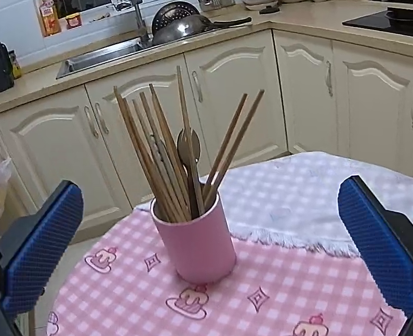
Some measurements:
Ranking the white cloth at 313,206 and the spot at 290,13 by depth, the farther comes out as the spot at 290,13.
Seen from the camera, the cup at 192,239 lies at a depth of 1ft.
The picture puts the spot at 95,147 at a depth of 4ft.
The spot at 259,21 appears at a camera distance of 4ft.
